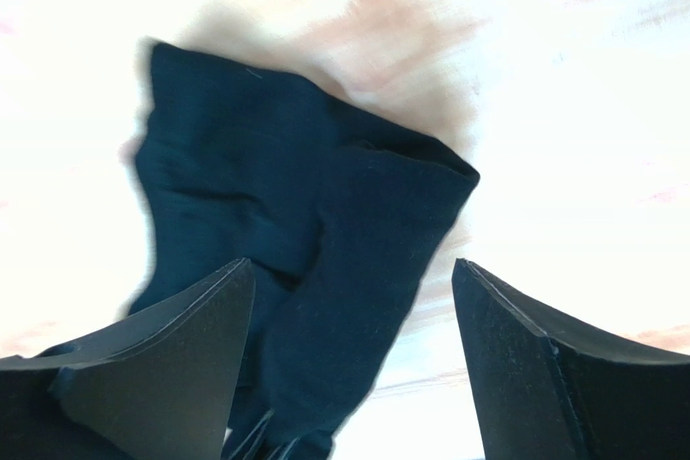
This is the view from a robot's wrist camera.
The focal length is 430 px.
### Is the fingertip distance to the t-shirt at (303, 214) shorter than 5 centimeters?
no

